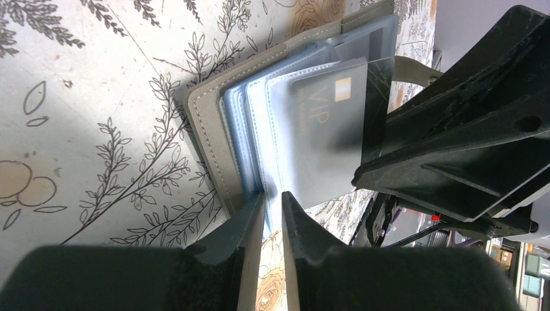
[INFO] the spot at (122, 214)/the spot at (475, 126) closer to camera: spot at (122, 214)
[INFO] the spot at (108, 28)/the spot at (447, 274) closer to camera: spot at (447, 274)
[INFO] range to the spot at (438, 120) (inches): 6.5
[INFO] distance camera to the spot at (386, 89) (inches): 5.7
